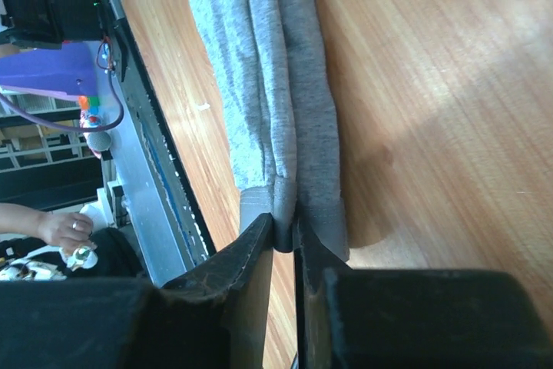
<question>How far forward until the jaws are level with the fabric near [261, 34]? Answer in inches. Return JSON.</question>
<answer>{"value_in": 2.4}</answer>
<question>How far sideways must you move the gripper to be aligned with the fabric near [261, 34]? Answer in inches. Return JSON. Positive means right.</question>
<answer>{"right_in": -0.4}</answer>
